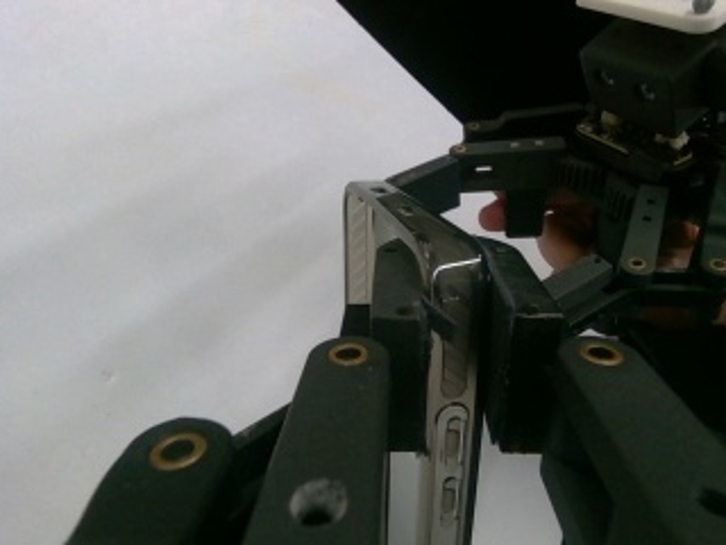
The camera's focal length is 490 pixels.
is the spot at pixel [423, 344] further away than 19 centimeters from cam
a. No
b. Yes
a. No
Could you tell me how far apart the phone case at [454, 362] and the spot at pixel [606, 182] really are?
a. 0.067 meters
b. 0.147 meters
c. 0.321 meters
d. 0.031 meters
b. 0.147 meters
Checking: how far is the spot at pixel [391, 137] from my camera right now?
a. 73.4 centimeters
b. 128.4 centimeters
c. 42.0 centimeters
c. 42.0 centimeters
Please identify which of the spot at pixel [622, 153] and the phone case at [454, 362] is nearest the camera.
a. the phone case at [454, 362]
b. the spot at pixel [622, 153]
a. the phone case at [454, 362]
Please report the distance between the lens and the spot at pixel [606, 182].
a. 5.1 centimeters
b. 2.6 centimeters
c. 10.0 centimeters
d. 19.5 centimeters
d. 19.5 centimeters
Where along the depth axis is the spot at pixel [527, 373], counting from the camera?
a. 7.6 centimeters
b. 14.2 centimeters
a. 7.6 centimeters
